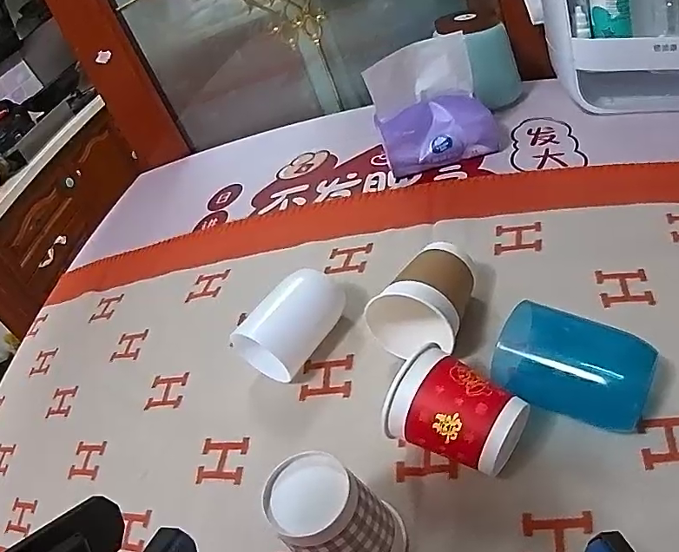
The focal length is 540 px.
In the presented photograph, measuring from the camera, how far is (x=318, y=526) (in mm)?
262

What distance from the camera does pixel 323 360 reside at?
1.552 feet

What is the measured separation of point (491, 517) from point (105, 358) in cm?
49.0

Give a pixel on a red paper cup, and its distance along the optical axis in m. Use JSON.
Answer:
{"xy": [458, 416], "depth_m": 0.317}

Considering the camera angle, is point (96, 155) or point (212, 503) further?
point (96, 155)

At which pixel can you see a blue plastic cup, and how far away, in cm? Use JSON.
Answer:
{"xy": [575, 364], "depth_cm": 31.9}

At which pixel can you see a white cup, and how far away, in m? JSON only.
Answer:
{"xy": [288, 322], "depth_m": 0.451}

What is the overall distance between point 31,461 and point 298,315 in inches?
14.76

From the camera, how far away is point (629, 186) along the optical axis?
0.520 m

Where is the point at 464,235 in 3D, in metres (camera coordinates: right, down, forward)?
(0.127, -0.044, 0.538)

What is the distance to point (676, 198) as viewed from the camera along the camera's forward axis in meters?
0.484

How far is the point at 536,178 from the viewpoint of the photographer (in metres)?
0.579

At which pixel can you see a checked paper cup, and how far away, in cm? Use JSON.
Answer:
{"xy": [335, 529], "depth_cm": 26.3}

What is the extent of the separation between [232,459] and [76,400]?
0.267 metres

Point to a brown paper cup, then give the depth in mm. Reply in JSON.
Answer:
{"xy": [420, 305], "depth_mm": 396}

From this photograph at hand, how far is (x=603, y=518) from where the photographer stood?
11.17 inches

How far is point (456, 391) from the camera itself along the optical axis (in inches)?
12.79

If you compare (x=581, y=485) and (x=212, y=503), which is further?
(x=212, y=503)

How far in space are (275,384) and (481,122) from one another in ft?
1.300

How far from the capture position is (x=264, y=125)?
0.997 metres

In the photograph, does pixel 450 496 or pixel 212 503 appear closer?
pixel 450 496

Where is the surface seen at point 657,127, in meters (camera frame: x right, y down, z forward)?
(0.405, -0.221, 0.598)
